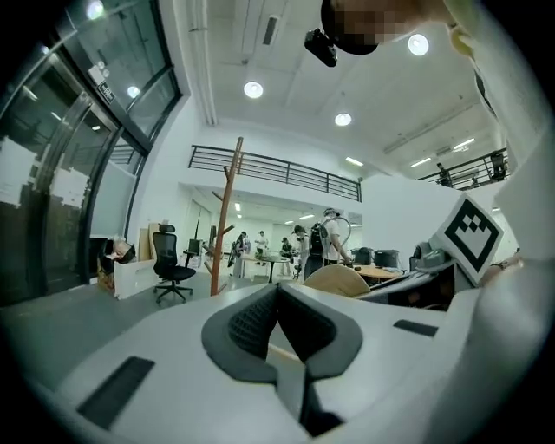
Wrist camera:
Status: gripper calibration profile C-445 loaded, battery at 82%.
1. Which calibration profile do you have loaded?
The loaded calibration profile is C-445.
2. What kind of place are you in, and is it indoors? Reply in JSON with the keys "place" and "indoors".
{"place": "large open office or workshop", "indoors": true}
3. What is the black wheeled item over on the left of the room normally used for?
Sitting on at a desk
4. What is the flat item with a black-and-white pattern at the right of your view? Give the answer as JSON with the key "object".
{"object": "square fiducial marker tag"}
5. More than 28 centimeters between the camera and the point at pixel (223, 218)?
Yes.
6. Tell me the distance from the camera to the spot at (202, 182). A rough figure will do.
352 centimeters.
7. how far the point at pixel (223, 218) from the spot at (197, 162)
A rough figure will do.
408 centimeters.
